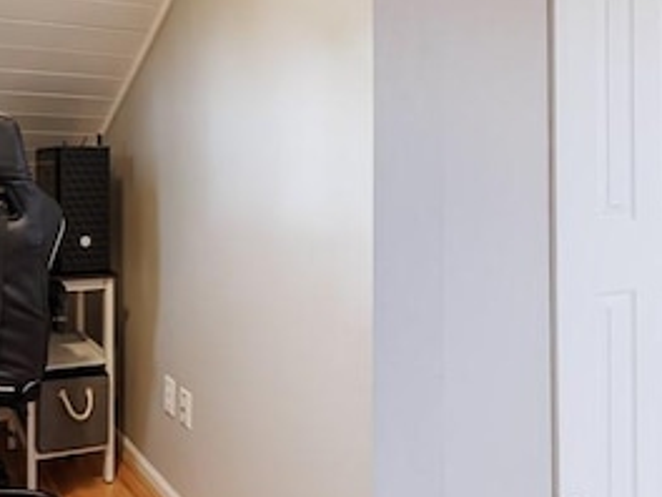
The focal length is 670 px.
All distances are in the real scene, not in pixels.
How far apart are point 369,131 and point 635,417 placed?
3.93 feet

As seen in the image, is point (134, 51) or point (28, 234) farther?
point (134, 51)

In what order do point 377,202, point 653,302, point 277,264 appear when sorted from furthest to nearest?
point 653,302 → point 277,264 → point 377,202

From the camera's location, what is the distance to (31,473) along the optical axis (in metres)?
2.28

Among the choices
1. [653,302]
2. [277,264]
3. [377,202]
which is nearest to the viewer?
[377,202]

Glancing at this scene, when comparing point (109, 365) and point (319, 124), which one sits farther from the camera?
point (109, 365)

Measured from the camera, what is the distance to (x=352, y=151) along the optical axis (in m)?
1.45

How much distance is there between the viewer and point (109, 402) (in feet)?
7.82

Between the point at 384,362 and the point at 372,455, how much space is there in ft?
0.63

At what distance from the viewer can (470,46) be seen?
1.66 m

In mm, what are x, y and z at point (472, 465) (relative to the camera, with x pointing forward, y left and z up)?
(1783, -298, -498)

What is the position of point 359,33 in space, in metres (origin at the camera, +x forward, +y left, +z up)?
(1.41, -0.05, 0.45)

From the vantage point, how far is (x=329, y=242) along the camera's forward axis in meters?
1.54

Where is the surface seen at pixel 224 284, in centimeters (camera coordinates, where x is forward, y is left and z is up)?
(196, 32, -10)

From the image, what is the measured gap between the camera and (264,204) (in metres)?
1.75

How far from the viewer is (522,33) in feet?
5.74

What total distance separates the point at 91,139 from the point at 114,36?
707 mm

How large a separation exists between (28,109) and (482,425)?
200 cm

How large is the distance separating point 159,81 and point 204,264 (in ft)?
2.39

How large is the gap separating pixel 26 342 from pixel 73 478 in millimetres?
828

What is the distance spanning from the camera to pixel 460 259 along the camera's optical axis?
5.55 feet

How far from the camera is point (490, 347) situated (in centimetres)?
177

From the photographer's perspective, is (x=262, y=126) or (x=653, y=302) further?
(x=653, y=302)
